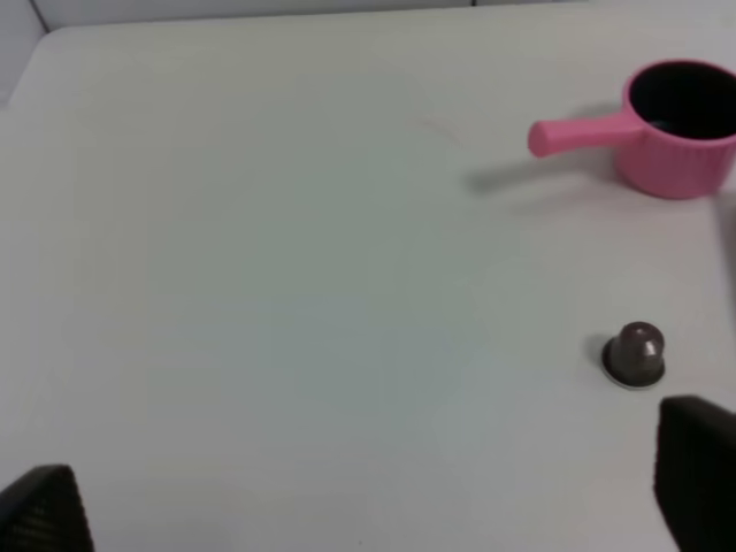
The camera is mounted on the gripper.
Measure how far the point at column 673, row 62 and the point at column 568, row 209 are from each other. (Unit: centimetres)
Just about 12.7 centimeters.

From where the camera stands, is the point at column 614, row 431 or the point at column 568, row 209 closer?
Going with the point at column 614, row 431.

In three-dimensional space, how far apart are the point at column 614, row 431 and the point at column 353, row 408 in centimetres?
Around 14.8 centimeters.

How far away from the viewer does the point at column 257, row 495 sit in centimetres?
Estimated at 38.5 centimeters.

